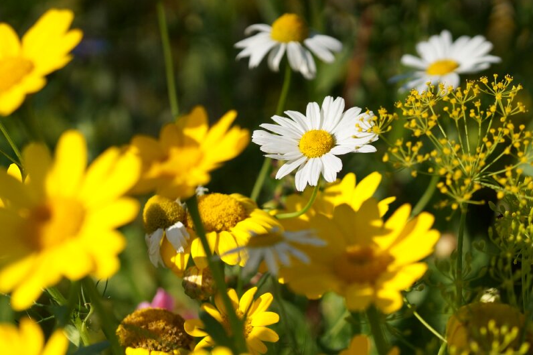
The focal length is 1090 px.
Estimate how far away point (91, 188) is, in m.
0.267
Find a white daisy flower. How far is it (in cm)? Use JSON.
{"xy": [315, 140], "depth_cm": 33.7}
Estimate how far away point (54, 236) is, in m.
0.264
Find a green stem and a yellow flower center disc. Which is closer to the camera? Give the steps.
Green stem: pixel (278, 112), depth ~ 40.6 cm
Yellow flower center disc: pixel (361, 264), depth ~ 29.2 cm
Depths: 29.2 < 40.6
Closer: yellow flower center disc
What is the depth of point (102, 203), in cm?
26.3
